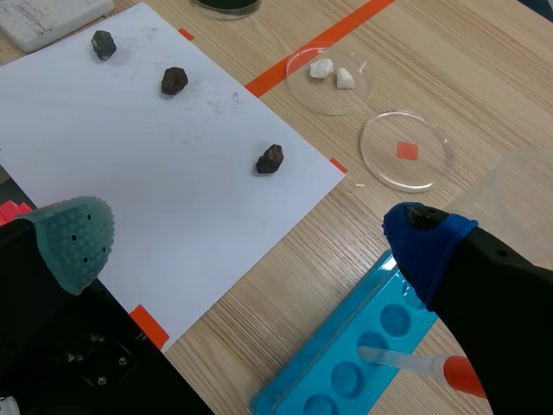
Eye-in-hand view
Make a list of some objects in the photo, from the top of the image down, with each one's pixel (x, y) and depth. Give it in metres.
- dark rock: [103, 43]; 0.320 m
- white stone: [322, 67]; 0.346 m
- dark rock: [174, 79]; 0.315 m
- white stone: [345, 79]; 0.348 m
- clear petri dish: [323, 97]; 0.349 m
- clear petri dish: [403, 150]; 0.336 m
- dark rock: [270, 161]; 0.291 m
- white paper sheet: [200, 179]; 0.296 m
- clear plastic container: [513, 202]; 0.328 m
- blue test tube rack: [327, 376]; 0.232 m

